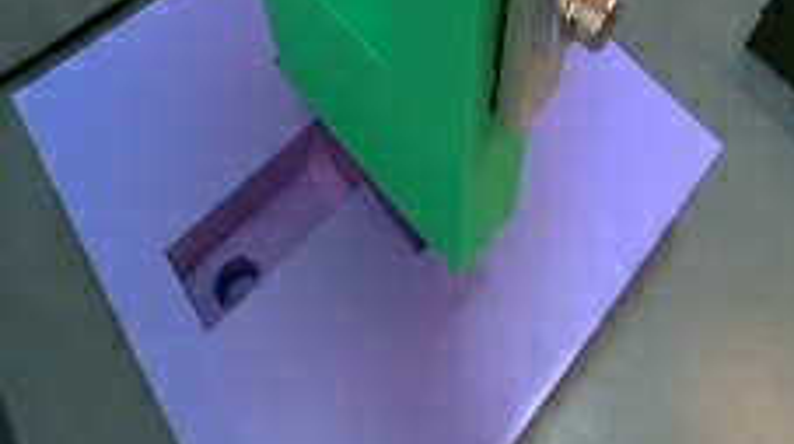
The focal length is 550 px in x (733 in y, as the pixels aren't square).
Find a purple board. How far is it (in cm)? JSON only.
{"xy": [337, 424], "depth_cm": 19.4}
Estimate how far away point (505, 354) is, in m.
0.207
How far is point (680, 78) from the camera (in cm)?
33.8
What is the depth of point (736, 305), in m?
0.276
